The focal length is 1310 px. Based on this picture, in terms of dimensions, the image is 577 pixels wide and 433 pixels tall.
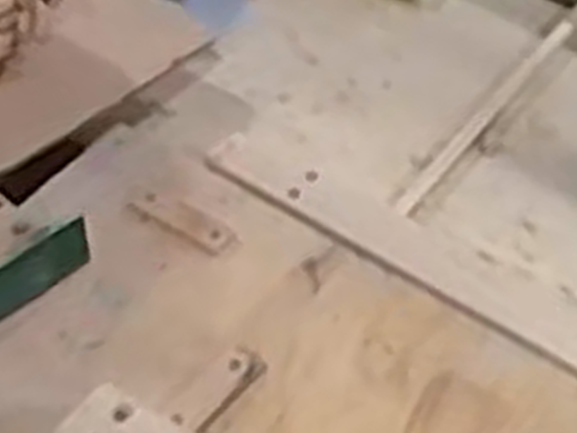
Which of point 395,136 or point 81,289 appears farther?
point 395,136

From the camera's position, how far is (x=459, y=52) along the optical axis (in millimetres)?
1196

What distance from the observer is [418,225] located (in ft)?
3.424

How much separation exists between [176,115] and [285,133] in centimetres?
9.4

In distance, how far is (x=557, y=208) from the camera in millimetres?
1088

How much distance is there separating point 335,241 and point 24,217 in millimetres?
236

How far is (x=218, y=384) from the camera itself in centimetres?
89.2

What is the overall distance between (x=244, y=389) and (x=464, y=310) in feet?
0.626

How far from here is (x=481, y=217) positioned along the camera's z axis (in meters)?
1.072

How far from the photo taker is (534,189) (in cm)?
110.2

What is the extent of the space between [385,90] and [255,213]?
220 mm

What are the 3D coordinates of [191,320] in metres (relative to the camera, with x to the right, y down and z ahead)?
(-0.068, 0.073, 0.924)

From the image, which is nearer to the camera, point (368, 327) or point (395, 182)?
point (368, 327)

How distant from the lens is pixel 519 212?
1.082 m

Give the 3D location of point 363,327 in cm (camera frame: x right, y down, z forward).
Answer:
(5.4, 8.0, 94.6)

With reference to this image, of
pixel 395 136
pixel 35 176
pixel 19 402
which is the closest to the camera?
pixel 19 402

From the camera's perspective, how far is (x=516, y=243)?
1060mm

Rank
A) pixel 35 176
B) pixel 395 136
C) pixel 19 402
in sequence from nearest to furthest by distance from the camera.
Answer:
pixel 19 402 → pixel 35 176 → pixel 395 136

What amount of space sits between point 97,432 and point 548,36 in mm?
610

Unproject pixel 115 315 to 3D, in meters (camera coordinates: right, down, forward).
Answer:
(-0.122, 0.070, 0.929)

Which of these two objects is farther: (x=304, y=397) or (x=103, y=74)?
(x=103, y=74)

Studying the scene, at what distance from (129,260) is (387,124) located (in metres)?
0.291

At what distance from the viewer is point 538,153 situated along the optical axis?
112.8 cm
